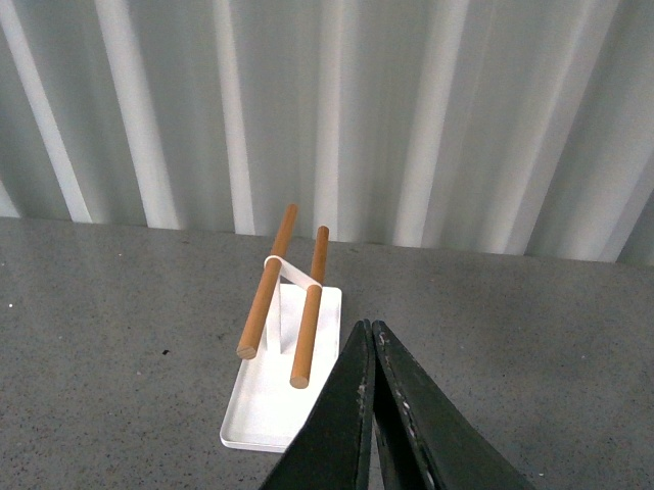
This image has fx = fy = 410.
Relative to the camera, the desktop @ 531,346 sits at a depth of 502 mm.
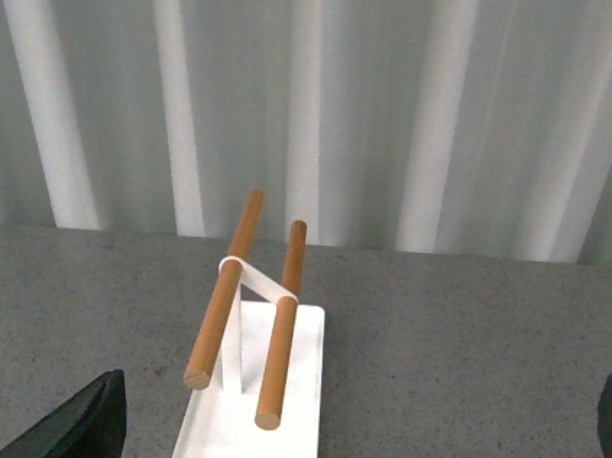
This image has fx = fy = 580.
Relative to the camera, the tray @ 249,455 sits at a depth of 421 mm.
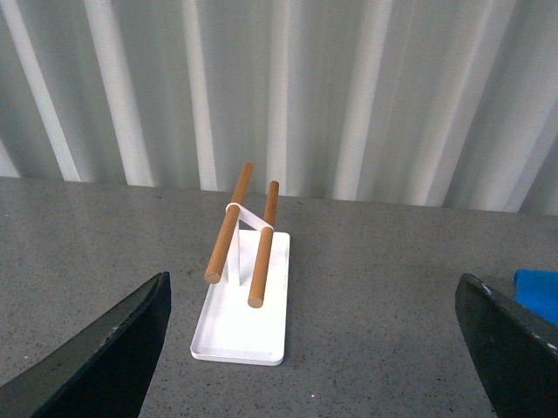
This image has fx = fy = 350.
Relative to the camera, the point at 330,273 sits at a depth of 520 mm.
